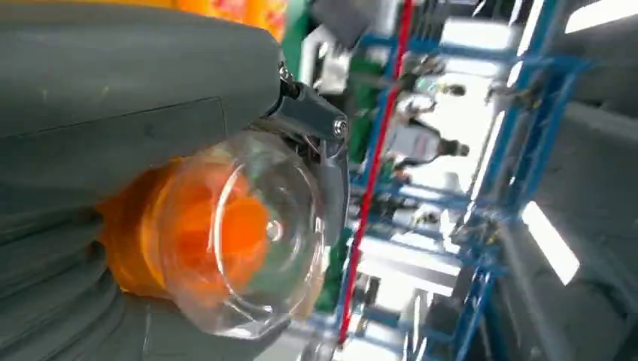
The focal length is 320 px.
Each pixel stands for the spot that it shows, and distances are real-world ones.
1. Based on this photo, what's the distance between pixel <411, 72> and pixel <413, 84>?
I get 0.12 m.
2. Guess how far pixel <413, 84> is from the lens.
Maybe 3.06 m.
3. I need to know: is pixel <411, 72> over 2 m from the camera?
Yes.
